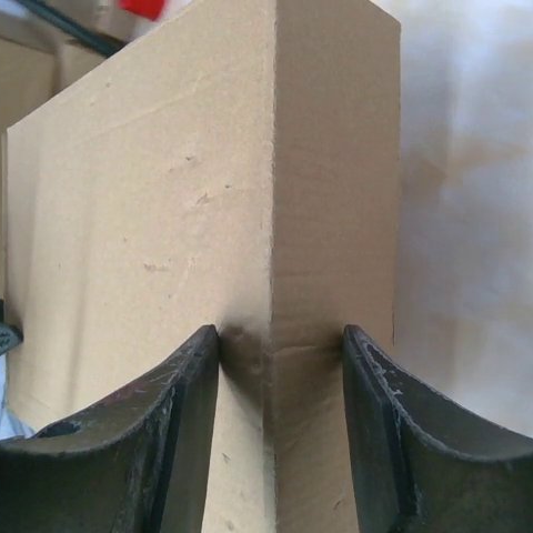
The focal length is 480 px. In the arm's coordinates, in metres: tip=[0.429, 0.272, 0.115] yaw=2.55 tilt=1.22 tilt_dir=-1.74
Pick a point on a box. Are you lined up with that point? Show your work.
Box: at (191, 200)
Going straight down, the gripper lands at: (441, 339)
Offset right in the image ≈ -0.022 m
Offset up in the image ≈ 0.045 m
Image right, in the arm's axes = (cos(yaw), sin(yaw)) = (cos(2.55), sin(2.55)) = (-0.830, 0.558)
Image up, in the arm's axes = (-sin(yaw), cos(yaw)) = (-0.558, -0.830)
Move = offset right × image right + offset up × image up = -0.022 × (-0.830, 0.558) + 0.045 × (-0.558, -0.830) = (-0.007, -0.050) m
Goal = tip + move = (0.429, 0.272) + (-0.007, -0.050) = (0.422, 0.222) m
Distance to move = √((-0.007)² + (-0.050)²) = 0.050 m
Lined up (within 0.02 m)? 0.050 ≥ 0.02, so no
